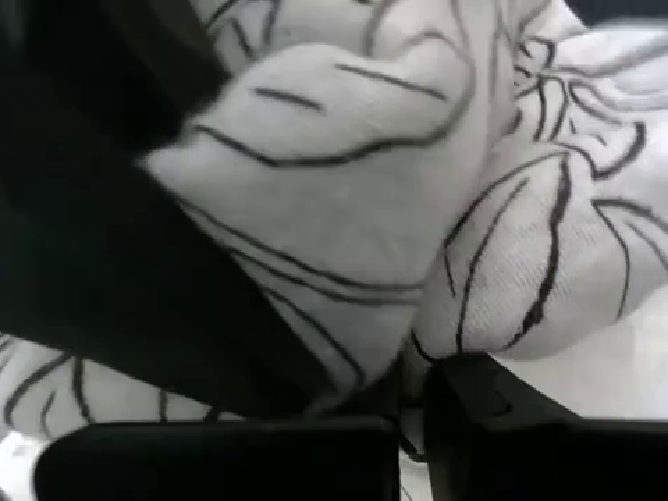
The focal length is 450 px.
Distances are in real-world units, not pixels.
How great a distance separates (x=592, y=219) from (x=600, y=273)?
12 millimetres

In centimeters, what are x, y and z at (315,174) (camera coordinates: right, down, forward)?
(-0.3, -1.2, 7.1)

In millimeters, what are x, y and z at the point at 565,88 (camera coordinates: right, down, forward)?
(56, -39, 105)

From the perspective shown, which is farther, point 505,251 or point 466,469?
point 505,251

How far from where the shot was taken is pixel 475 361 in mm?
76

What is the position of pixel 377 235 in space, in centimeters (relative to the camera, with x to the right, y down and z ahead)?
(0.8, -0.2, 7.7)

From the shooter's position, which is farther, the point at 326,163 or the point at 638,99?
the point at 638,99

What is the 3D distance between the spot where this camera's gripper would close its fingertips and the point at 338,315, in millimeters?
35

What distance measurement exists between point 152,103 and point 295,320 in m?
0.039

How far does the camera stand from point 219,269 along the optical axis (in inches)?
2.64

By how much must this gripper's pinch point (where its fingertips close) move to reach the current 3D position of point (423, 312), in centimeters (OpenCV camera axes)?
(0.1, -0.7, -2.0)

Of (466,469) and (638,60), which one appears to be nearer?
(466,469)

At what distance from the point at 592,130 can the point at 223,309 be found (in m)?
0.090

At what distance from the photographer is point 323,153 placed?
0.231 feet

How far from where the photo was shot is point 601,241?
0.299ft

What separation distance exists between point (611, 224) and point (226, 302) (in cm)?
8.0

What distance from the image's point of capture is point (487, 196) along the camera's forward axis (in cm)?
9.4

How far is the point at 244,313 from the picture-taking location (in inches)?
2.75

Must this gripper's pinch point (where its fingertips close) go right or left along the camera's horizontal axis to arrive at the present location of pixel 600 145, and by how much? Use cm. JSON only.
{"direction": "right", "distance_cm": 4.4}

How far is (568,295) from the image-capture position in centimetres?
8.9

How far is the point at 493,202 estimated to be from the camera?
0.093 m

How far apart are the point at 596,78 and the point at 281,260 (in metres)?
0.090

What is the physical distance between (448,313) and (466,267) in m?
0.010

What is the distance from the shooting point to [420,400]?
8.8cm
